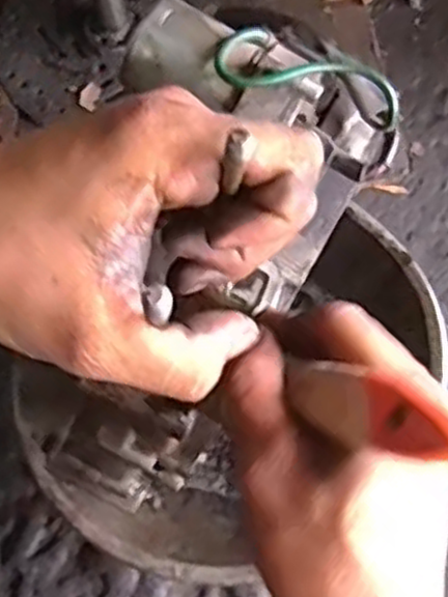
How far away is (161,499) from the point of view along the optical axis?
0.561m

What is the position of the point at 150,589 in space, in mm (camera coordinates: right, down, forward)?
(-49, 201, 572)

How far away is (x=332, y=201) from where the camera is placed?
0.371 meters

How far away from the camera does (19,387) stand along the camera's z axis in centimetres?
52.8

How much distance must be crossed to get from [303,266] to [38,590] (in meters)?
0.339

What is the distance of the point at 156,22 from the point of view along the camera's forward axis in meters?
0.350

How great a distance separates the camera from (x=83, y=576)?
0.580 metres

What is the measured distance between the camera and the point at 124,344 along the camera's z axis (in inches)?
8.66

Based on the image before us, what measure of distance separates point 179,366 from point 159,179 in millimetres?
53

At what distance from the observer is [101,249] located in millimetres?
221

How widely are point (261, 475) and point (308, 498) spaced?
0.057ft

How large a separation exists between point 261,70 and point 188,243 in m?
0.128

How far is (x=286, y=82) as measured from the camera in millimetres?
337

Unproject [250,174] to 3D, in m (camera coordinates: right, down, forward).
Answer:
(0.008, -0.035, 0.218)

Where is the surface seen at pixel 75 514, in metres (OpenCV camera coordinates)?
(-0.088, 0.129, 0.498)

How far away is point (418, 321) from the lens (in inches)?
20.90
